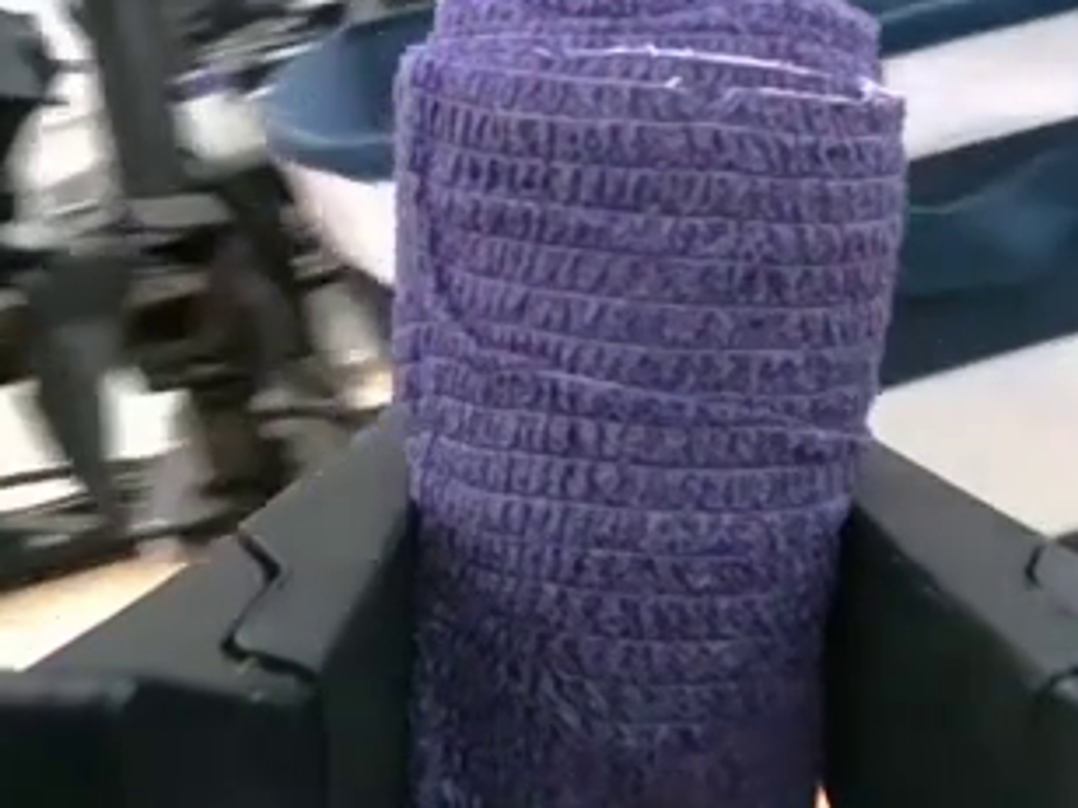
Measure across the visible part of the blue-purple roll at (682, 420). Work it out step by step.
Physical size ≈ 3.3 cm
Endpoints: (406, 416), (864, 423)
Size in pixels = √((864 - 406)² + (423 - 416)²) = 458 px
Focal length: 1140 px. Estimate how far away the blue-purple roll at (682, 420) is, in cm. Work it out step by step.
Distance = focal length × physical size / size in pixels = 1140 × 3.3 / 458 = 8.2 cm
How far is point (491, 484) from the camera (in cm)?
8.1
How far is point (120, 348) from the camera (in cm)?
33.0
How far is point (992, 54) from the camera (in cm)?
28.0
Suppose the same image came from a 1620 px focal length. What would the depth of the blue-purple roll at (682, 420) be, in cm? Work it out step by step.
Distance = focal length × physical size / size in pixels = 1620 × 3.3 / 458 = 11.7 cm
